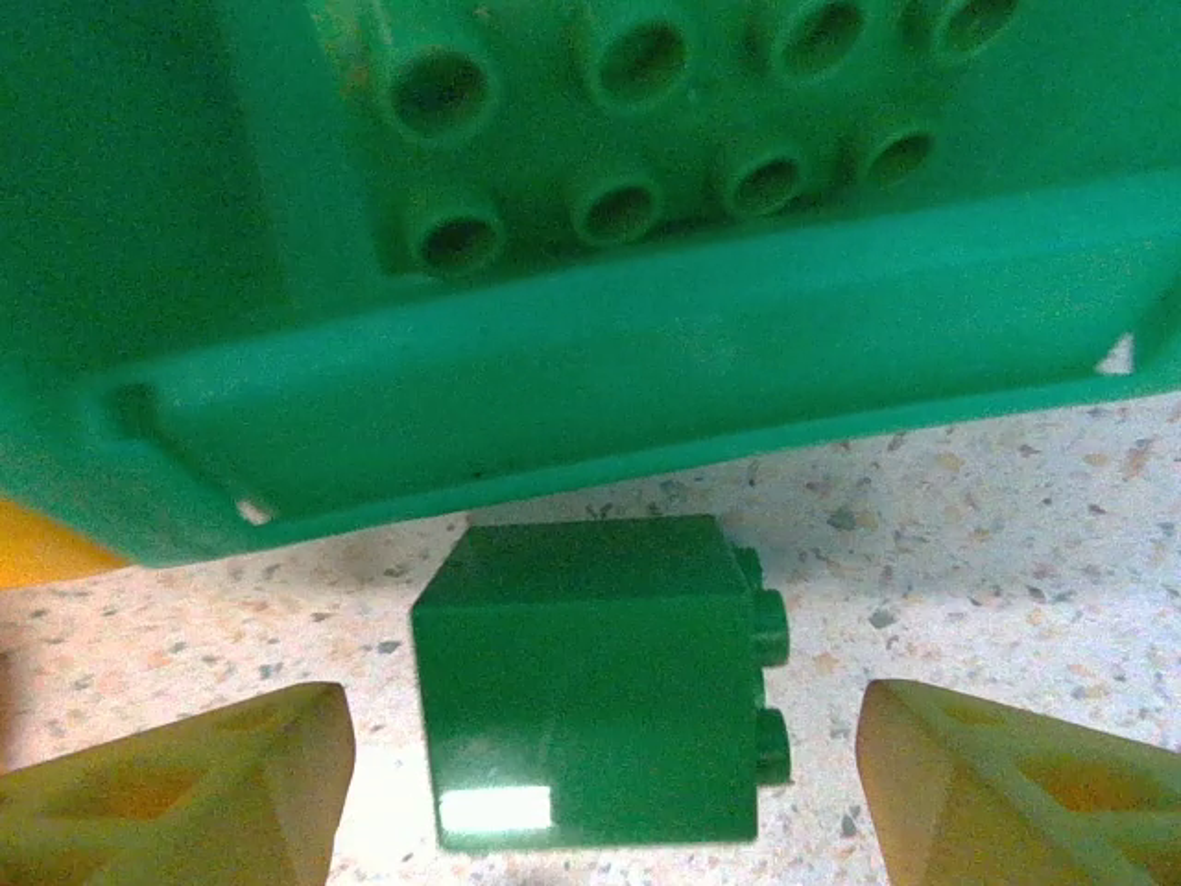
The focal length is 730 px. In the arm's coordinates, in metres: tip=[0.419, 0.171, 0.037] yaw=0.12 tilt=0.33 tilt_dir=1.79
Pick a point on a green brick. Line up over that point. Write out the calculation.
Green brick: pixel (591, 683)
Spot straight below the gripper: (604, 718)
Error right in the image ≈ -0.001 m
Error up in the image ≈ 0.010 m
Image right, in the arm's axes = (cos(yaw), sin(yaw)) = (cos(0.12), sin(0.12)) = (0.993, 0.120)
Image up, in the arm's axes = (-sin(yaw), cos(yaw)) = (-0.120, 0.993)
Move = error right × image right + error up × image up = -0.001 × (0.993, 0.120) + 0.010 × (-0.120, 0.993) = (-0.002, 0.010) m
New position = tip + move = (0.419, 0.171) + (-0.002, 0.010) = (0.417, 0.181) m
Distance to move = √((-0.002)² + 0.010²) = 0.010 m
Lined up already (within 0.02 m)? 0.010 < 0.02, so yes
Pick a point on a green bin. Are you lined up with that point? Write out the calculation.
Green bin: pixel (554, 407)
Spot straight below the gripper: (604, 718)
Error right in the image ≈ -0.003 m
Error up in the image ≈ 0.042 m
Image right, in the arm's axes = (cos(yaw), sin(yaw)) = (cos(0.12), sin(0.12)) = (0.993, 0.120)
Image up, in the arm's axes = (-sin(yaw), cos(yaw)) = (-0.120, 0.993)
Move = error right × image right + error up × image up = -0.003 × (0.993, 0.120) + 0.042 × (-0.120, 0.993) = (-0.008, 0.041) m
New position = tip + move = (0.419, 0.171) + (-0.008, 0.041) = (0.411, 0.212) m
Distance to move = √((-0.008)² + 0.041²) = 0.042 m
Lined up (within 0.02 m)? 0.042 ≥ 0.02, so no
